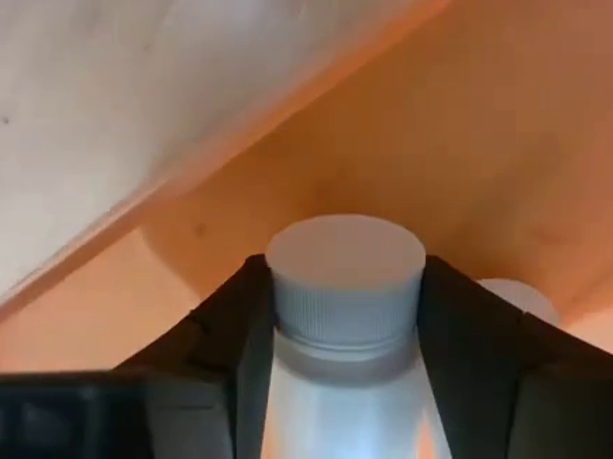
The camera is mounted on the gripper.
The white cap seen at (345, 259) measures 1.2 in across.
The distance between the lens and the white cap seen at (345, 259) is 3.9 in.
